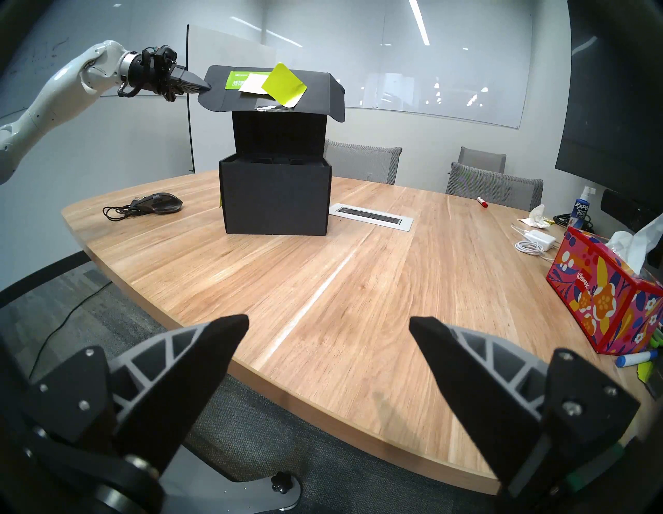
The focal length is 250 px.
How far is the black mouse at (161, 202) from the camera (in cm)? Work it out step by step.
Actual span ~ 13.1 cm
Edges: (132, 206), (181, 201)
Span in the image = sqrt((181 - 132)**2 + (206 - 201)**2) = 49 px
Distance = focal length * actual span / span in the image = 250 * 13.1 / 49 = 66.8 cm
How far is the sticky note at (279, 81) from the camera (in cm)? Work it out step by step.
Actual span ~ 7.6 cm
Edges: (269, 73), (299, 98)
Span in the image = sqrt((299 - 269)**2 + (98 - 73)**2) = 39 px
Distance = focal length * actual span / span in the image = 250 * 7.6 / 39 = 48.7 cm
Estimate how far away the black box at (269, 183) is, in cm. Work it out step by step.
Actual span ~ 28.0 cm
Edges: (268, 234), (271, 99)
Span in the image = sqrt((271 - 268)**2 + (234 - 99)**2) = 135 px
Distance = focal length * actual span / span in the image = 250 * 28.0 / 135 = 51.9 cm
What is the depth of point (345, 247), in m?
0.525
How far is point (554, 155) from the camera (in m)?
2.052
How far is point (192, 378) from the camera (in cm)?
7.3
